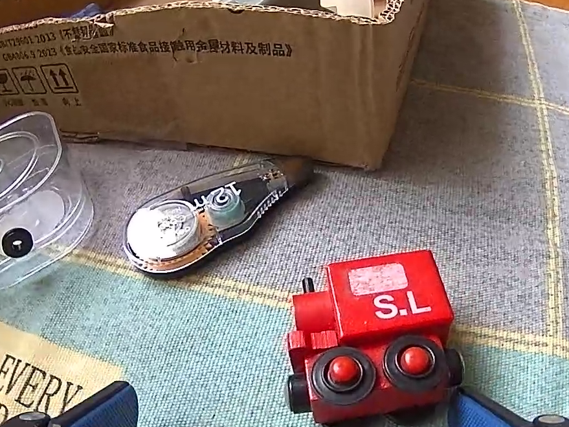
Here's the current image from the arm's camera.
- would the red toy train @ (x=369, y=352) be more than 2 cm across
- Yes
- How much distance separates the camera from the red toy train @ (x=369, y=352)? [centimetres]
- Approximately 14.1 cm
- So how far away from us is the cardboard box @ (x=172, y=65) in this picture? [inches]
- Approximately 7.6 in
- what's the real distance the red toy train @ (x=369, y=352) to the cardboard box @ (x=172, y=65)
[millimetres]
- Approximately 146 mm
